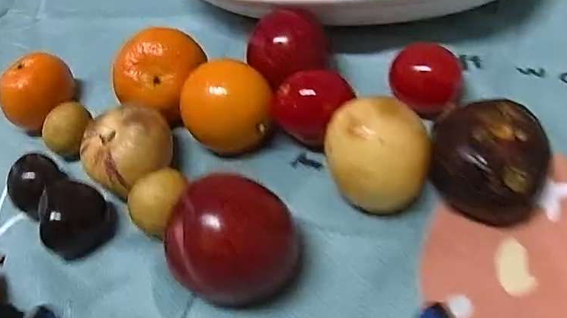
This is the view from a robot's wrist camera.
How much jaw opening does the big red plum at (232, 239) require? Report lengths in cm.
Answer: 4.3cm
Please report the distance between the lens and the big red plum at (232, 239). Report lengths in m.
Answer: 0.130m
